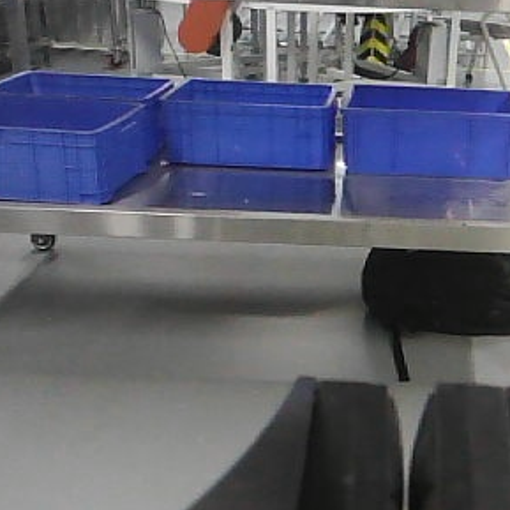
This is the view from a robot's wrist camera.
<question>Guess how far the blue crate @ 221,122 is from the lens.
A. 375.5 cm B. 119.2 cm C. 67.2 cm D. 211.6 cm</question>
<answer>D</answer>
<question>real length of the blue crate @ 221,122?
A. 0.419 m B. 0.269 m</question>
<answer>A</answer>
